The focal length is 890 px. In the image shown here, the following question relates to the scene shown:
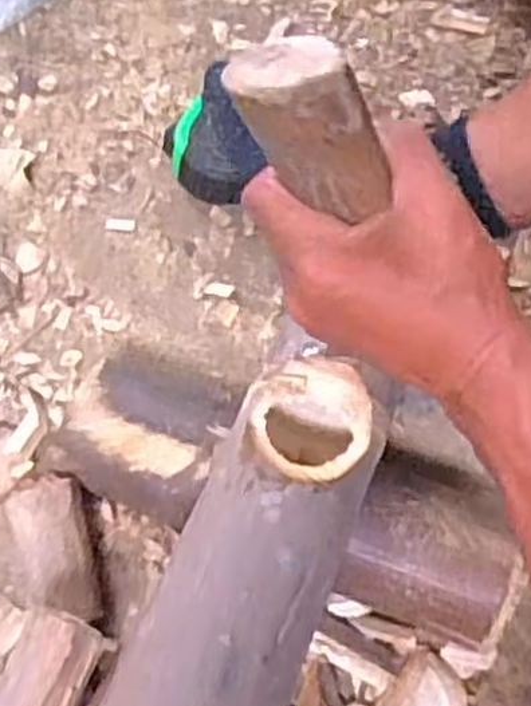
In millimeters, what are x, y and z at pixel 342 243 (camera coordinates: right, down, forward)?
(32, -45, 363)

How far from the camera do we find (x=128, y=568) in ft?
1.83

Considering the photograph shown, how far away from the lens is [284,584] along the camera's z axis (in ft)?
1.49

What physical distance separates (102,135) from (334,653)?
40.4 cm

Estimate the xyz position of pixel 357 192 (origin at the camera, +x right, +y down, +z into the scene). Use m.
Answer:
(0.038, -0.066, 0.360)

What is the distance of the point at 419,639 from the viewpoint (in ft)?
1.80

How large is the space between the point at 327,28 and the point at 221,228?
22.0cm

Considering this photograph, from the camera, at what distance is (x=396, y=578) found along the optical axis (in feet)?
1.70

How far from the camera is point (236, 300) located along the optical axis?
2.068ft

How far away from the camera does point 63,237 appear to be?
0.64m

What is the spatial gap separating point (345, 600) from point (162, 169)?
13.14 inches

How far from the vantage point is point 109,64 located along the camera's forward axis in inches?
27.85

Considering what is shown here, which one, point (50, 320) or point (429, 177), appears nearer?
point (429, 177)

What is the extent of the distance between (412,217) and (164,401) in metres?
0.23

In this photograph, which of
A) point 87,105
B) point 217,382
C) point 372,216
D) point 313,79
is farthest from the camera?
point 87,105

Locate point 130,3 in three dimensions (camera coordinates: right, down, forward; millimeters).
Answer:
(-114, -295, 727)

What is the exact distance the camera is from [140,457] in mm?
533

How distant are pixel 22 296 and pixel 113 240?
0.248ft

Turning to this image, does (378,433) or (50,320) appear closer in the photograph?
(378,433)

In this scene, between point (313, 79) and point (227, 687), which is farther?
point (227, 687)

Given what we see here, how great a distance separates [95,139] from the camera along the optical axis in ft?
2.22

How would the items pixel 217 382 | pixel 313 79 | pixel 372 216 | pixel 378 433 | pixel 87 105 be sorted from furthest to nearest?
pixel 87 105
pixel 217 382
pixel 378 433
pixel 372 216
pixel 313 79

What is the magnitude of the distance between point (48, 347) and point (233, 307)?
0.13 meters
